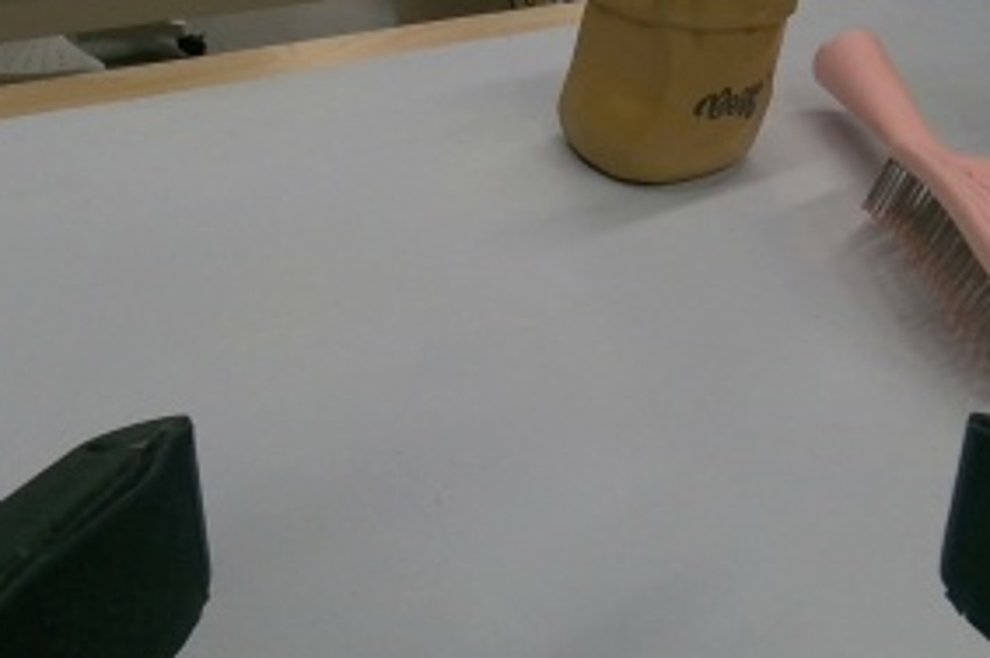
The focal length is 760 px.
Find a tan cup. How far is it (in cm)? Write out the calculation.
Position in the image: (666, 96)
Edge pixels: (568, 78), (771, 78)
Size in pixels = 771 - 568 = 203 px
Actual size: about 7.8 cm
Distance = focal length * actual size / size in pixels = 760 * 7.8 / 203 = 29.2 cm
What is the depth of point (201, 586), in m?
0.088
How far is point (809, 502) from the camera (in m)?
0.188
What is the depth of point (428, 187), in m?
0.293
